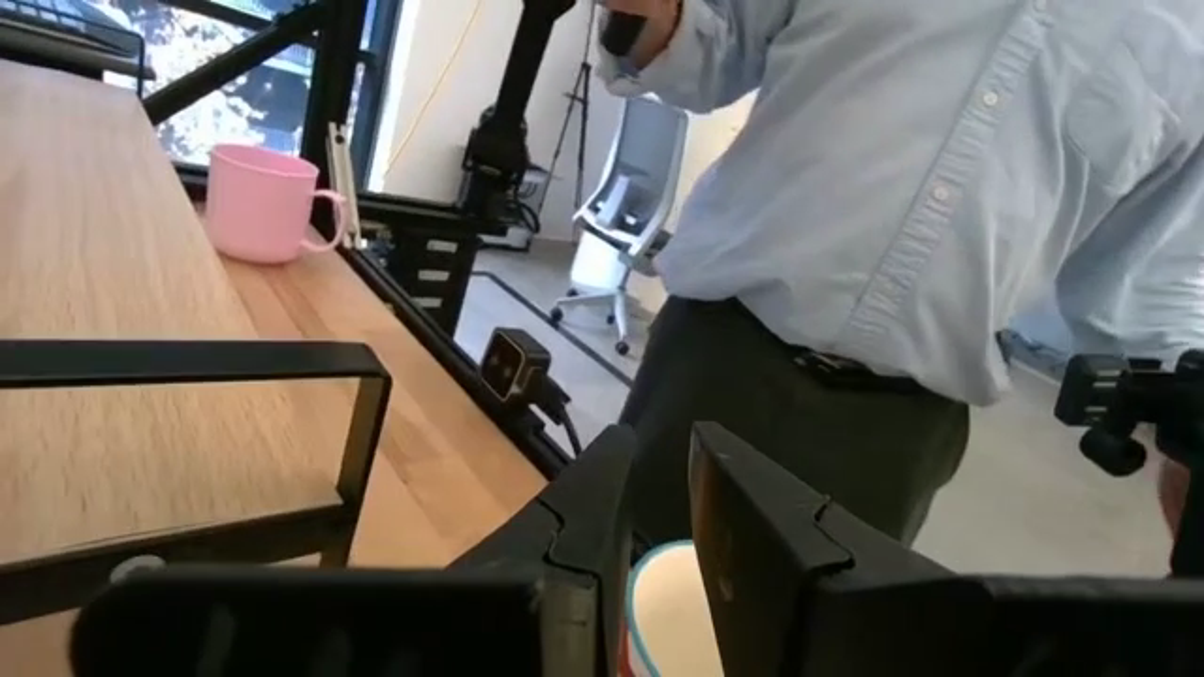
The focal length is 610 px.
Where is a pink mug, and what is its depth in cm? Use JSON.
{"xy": [260, 179], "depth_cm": 53.7}
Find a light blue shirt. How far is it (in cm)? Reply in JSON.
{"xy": [960, 170], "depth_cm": 41.9}
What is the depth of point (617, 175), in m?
2.933
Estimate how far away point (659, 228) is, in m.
2.670
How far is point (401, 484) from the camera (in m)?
0.361
